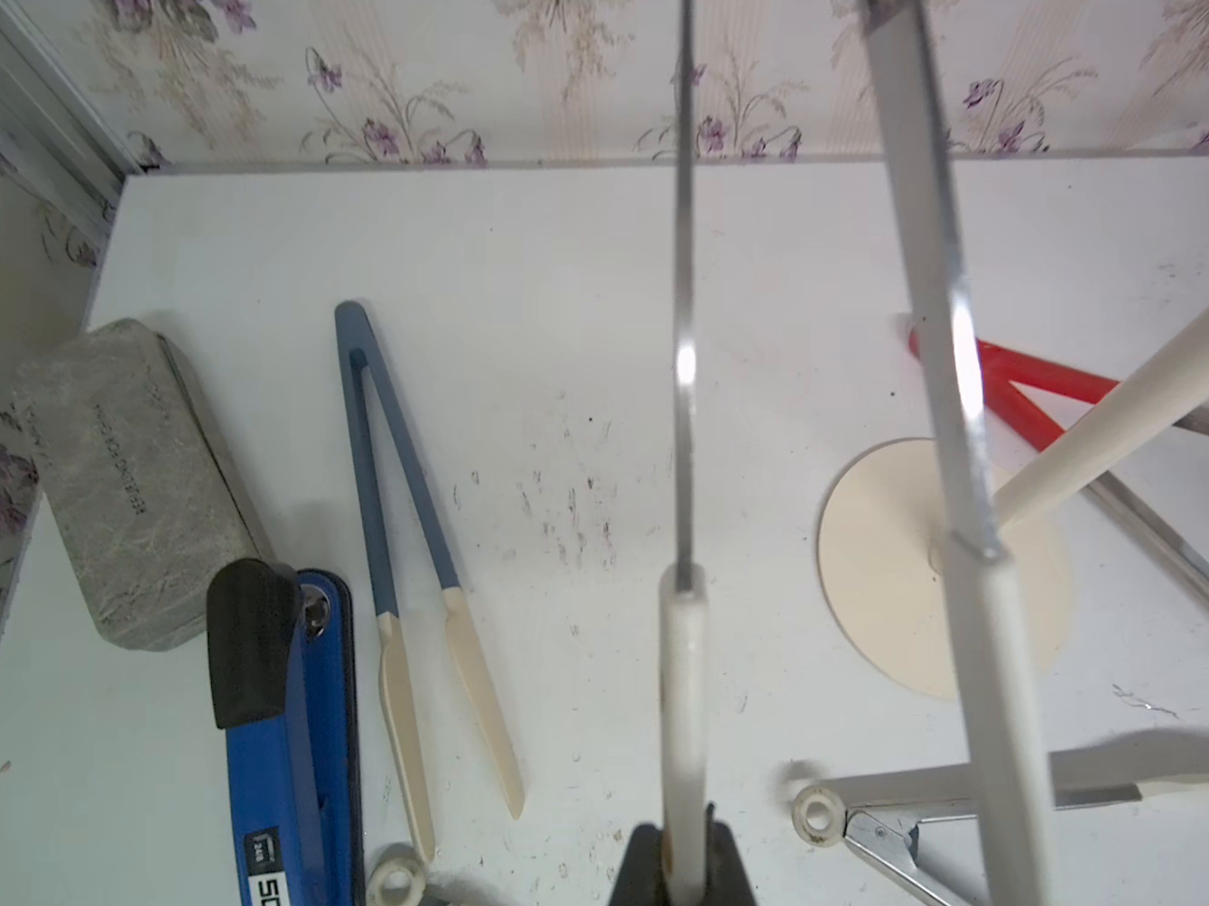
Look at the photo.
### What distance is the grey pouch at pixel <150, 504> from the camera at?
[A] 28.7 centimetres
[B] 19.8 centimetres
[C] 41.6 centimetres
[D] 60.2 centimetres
[A] 28.7 centimetres

